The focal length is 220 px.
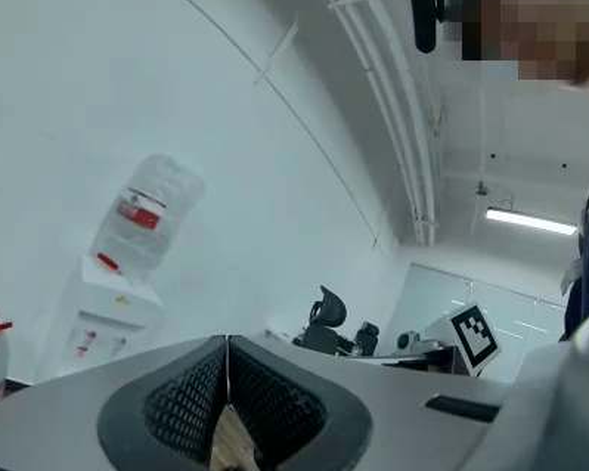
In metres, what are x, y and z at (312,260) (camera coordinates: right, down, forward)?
(0.148, 0.207, 1.885)

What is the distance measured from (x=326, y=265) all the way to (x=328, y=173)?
81.5 centimetres

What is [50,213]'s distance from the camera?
0.501 metres

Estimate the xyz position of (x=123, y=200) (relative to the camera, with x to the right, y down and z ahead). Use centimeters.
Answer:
(-57.5, -12.1, 60.0)

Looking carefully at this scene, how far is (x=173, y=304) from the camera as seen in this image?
0.993 metres

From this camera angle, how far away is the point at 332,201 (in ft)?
6.516

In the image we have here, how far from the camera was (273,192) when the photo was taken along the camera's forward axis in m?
1.412

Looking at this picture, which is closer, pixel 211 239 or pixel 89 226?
pixel 89 226

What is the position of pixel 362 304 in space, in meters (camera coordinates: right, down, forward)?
(0.956, 0.946, 3.111)

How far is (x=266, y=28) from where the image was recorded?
1111 mm

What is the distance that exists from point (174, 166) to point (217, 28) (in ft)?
3.053

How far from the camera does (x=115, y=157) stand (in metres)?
0.667

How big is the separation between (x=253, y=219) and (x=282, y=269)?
0.485m

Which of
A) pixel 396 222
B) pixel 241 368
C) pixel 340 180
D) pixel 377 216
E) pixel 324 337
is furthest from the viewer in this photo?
pixel 396 222

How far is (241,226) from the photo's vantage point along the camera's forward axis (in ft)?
4.105

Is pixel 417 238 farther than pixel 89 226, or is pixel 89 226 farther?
pixel 417 238

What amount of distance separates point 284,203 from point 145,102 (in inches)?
40.38

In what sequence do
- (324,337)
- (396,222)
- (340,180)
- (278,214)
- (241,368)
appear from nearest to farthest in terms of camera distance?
(241,368) → (324,337) → (278,214) → (340,180) → (396,222)

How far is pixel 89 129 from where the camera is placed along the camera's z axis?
55.9 centimetres

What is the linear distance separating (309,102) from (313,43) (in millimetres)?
520

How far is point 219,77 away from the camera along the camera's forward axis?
0.966 m

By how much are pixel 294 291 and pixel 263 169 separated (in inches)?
39.06

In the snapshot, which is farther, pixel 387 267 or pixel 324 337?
pixel 387 267
